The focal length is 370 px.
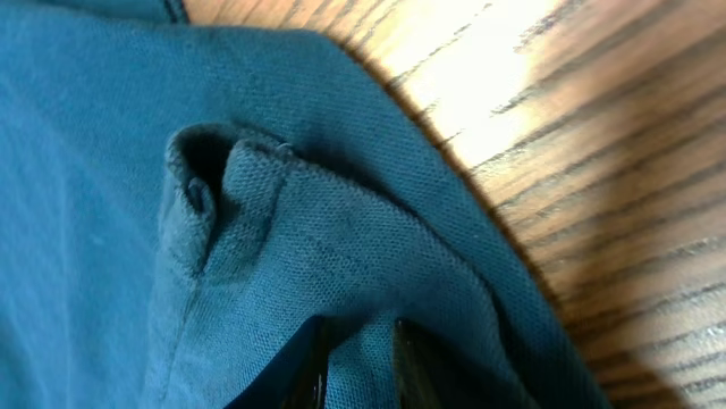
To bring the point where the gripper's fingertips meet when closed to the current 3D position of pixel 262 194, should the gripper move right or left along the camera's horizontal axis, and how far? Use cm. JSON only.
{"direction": "left", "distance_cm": 2.3}

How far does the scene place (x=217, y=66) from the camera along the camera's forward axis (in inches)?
3.69

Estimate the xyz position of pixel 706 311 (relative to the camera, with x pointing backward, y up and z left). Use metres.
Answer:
(-0.067, -0.020, -0.063)

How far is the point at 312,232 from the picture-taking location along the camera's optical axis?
87mm

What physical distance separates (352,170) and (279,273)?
3.2 cm

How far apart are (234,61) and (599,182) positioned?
3.36 inches

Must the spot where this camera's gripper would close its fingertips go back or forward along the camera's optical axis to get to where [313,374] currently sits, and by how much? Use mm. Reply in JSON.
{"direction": "back", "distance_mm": 19}

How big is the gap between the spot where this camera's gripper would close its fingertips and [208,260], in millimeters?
44

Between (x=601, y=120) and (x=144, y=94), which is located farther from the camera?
(x=144, y=94)

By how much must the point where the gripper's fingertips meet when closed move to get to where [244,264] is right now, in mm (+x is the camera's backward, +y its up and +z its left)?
(-1, 19, 30)

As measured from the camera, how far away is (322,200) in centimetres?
8.5

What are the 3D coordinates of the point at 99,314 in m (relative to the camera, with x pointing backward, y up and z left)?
(-0.173, -0.053, 0.124)

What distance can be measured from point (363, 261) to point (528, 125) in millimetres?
45

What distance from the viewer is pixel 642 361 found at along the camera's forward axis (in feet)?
0.24

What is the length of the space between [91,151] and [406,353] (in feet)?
0.44

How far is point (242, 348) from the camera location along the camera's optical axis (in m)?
0.10

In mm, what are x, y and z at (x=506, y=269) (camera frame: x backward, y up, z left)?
(-74, -13, -30)

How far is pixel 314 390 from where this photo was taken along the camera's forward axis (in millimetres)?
79

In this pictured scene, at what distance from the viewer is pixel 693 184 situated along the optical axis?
0.06 metres

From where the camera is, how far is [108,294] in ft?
0.54

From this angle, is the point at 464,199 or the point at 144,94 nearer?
the point at 464,199

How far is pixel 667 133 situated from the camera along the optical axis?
0.06 meters

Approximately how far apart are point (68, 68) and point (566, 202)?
0.520 feet

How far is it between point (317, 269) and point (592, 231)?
0.06 m
